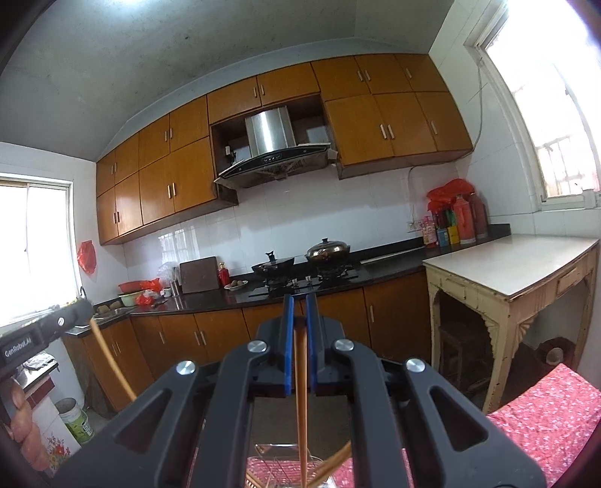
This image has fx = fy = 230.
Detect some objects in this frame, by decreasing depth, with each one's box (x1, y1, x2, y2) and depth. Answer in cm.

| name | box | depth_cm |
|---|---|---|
| red plastic bag | [139, 278, 162, 293] | 190.2 |
| dark cutting board | [180, 256, 220, 294] | 188.4 |
| red plastic bottle | [218, 262, 231, 286] | 183.3 |
| red plastic bag | [135, 294, 155, 306] | 173.8 |
| red plastic bag | [426, 178, 475, 207] | 148.3 |
| black gas stove | [248, 264, 359, 297] | 146.6 |
| black wok | [252, 251, 294, 279] | 146.1 |
| silver lidded pot | [305, 238, 350, 268] | 144.0 |
| range hood | [214, 107, 336, 190] | 138.0 |
| red plastic bottle | [453, 195, 476, 245] | 129.4 |

